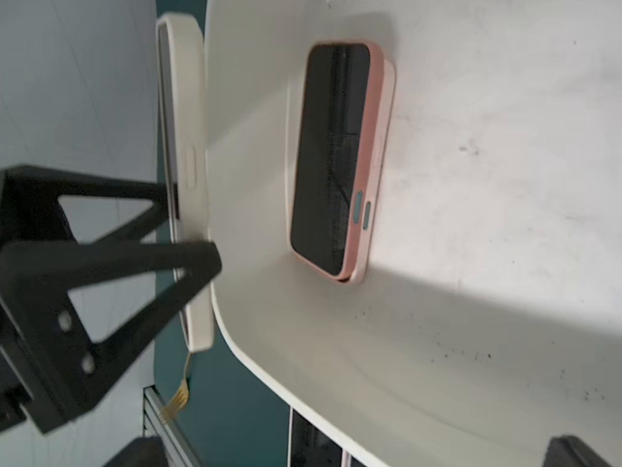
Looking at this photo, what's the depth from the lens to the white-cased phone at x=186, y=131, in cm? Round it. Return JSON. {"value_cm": 20}
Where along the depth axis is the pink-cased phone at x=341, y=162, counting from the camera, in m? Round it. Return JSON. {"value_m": 0.27}
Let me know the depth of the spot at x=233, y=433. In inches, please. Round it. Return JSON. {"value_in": 19}
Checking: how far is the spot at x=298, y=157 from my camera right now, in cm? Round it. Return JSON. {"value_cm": 31}
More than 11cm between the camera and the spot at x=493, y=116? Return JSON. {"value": true}
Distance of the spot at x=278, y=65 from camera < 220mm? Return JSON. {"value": false}
